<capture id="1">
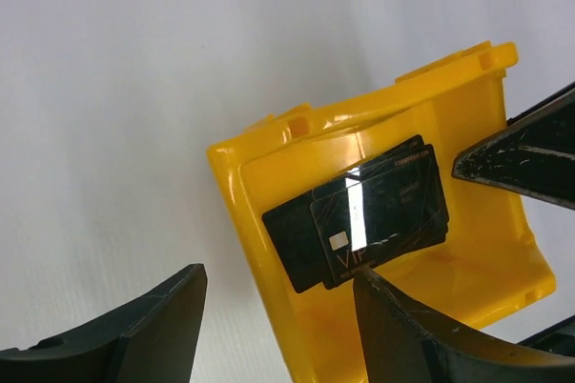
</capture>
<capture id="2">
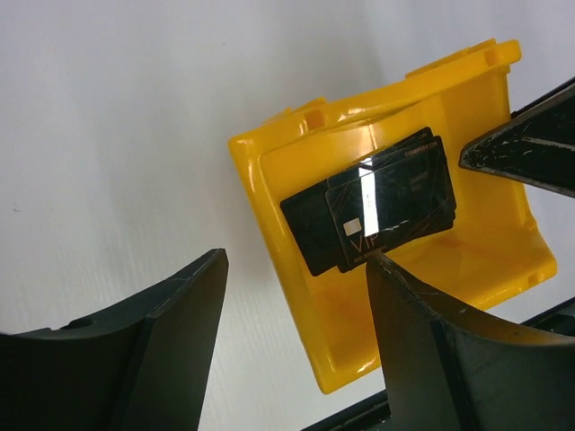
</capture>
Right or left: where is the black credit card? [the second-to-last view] Right
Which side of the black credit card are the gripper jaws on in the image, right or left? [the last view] Left
